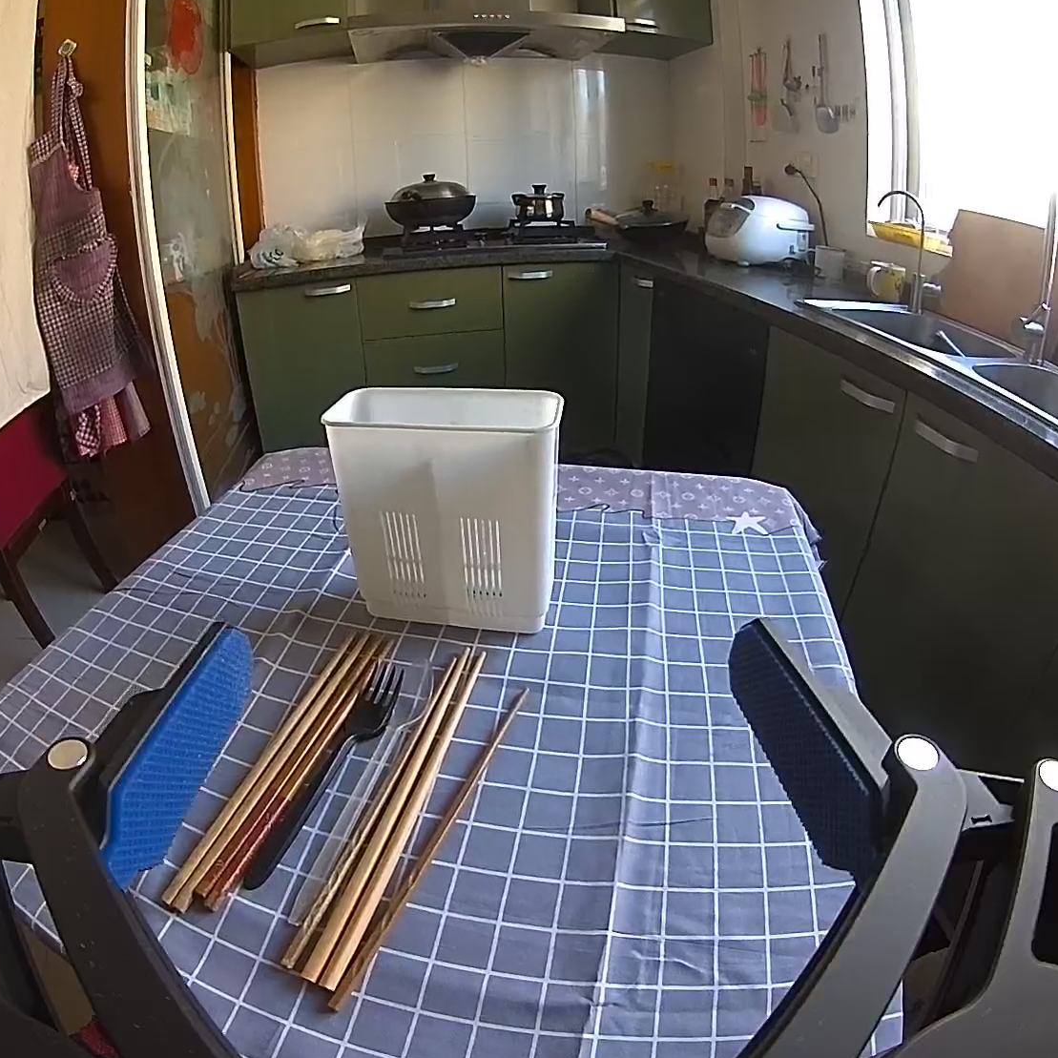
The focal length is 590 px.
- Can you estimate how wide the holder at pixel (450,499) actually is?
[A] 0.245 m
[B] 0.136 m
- [B] 0.136 m
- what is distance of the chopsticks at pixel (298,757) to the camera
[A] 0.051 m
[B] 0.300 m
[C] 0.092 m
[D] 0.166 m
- [B] 0.300 m
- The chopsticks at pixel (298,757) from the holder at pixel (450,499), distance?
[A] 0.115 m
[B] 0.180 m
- [B] 0.180 m
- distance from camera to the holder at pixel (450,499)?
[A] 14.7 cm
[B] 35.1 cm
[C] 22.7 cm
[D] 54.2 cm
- [B] 35.1 cm
